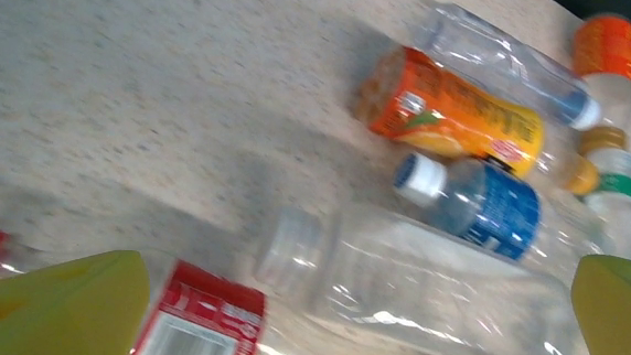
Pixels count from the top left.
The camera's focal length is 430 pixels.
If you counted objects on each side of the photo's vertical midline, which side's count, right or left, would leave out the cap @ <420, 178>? Left.
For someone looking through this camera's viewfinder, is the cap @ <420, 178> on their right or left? Right.
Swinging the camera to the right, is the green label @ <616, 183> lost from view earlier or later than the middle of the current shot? Later.
